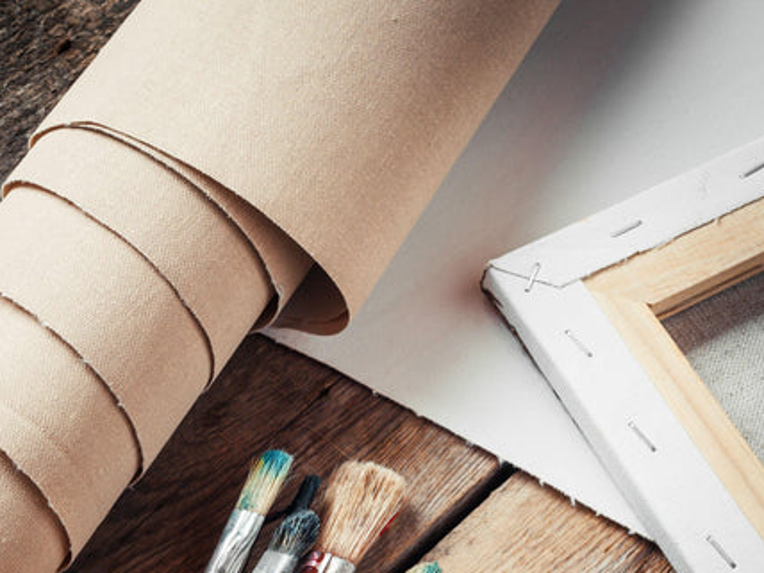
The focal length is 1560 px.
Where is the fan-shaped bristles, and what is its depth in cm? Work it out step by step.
Location: (359, 507)
Endpoints: (334, 554), (381, 466)
Span in the image = √((381 − 334)² + (554 − 466)²) = 100 px
Actual span ≈ 3.0 cm
Distance from the camera = focal length × actual span / span in the image = 1560 × 3.0 / 100 = 46.8 cm
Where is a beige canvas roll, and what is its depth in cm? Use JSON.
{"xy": [95, 306], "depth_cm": 42.2}
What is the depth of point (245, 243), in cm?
44.1
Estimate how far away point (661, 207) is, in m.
0.51
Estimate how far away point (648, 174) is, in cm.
52.7
